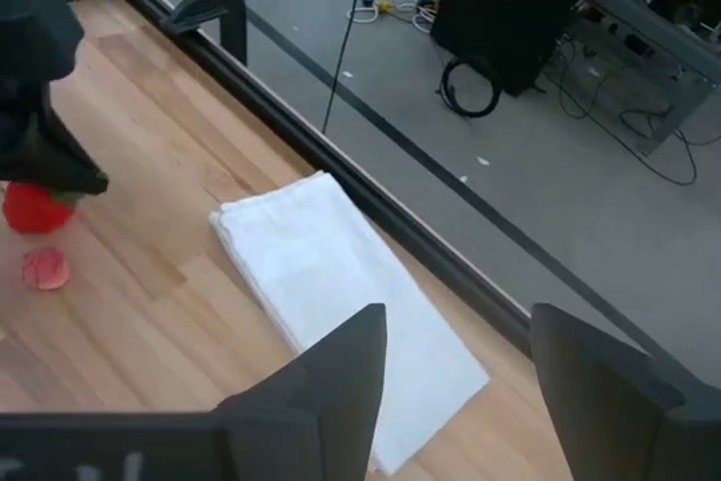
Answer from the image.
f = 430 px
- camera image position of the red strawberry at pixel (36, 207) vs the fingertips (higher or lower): Higher.
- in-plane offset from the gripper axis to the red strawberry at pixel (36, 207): 10.4 in to the left, 0.9 in down.
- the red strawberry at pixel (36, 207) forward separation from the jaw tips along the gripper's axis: 6.9 in.
